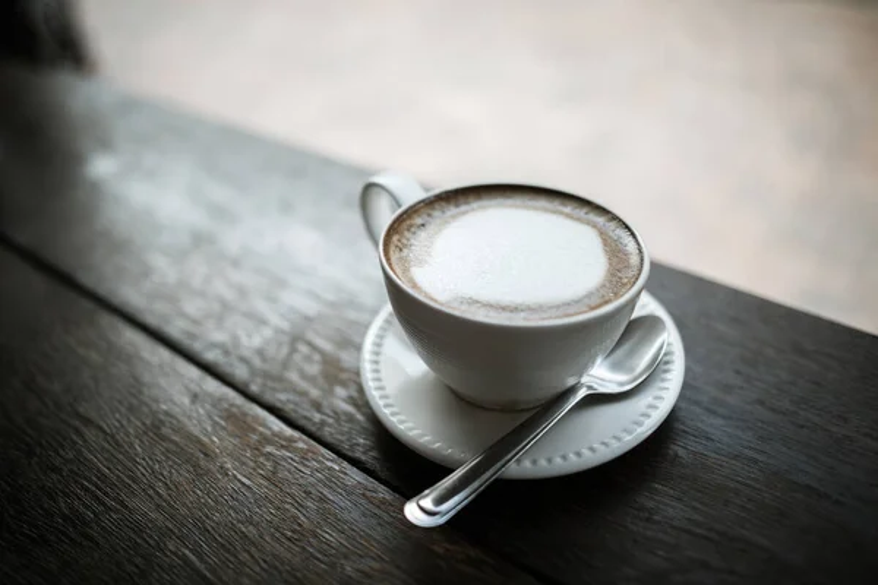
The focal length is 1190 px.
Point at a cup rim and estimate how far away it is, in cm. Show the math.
Position in the image: (507, 323)
Opposite edges: (378, 244), (644, 282)
Size in the image = √((644 − 378)² + (282 − 244)²) = 269 px
True size ≈ 11.2 cm
Depth = focal length × true size / size in the image = 1190 × 11.2 / 269 = 49.5 cm
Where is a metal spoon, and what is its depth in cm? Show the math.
Position in the image: (533, 427)
Opposite edges: (413, 521), (665, 328)
Size in the image = √((665 − 413)² + (521 − 328)²) = 317 px
True size ≈ 13.5 cm
Depth = focal length × true size / size in the image = 1190 × 13.5 / 317 = 50.7 cm
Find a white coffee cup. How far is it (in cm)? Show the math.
Position in the image: (492, 342)
Opposite edges: (360, 208), (580, 375)
Size in the image = √((580 − 360)² + (375 − 208)²) = 276 px
True size ≈ 11.5 cm
Depth = focal length × true size / size in the image = 1190 × 11.5 / 276 = 49.6 cm
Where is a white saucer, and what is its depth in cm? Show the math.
Position in the image: (480, 427)
Opposite edges: (366, 395), (665, 416)
Size in the image = √((665 − 366)² + (416 − 395)²) = 300 px
True size ≈ 13.2 cm
Depth = focal length × true size / size in the image = 1190 × 13.2 / 300 = 52.4 cm
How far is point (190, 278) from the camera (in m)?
0.659
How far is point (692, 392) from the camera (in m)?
0.553
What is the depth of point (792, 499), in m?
0.495
